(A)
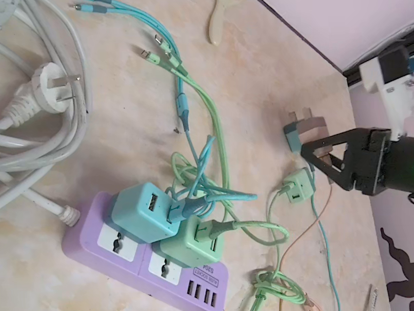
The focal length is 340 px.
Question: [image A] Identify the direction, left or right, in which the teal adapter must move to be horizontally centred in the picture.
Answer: right

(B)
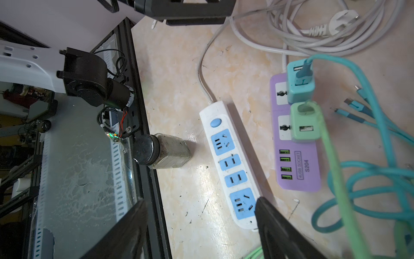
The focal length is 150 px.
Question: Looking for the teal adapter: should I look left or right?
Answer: right

